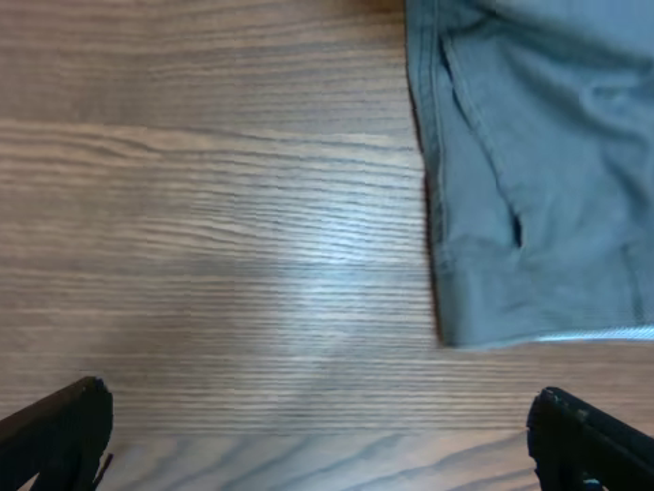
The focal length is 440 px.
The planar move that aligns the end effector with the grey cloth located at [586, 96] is 16.3 cm right and 3.6 cm up.
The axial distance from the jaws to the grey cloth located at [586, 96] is 21.4 cm.
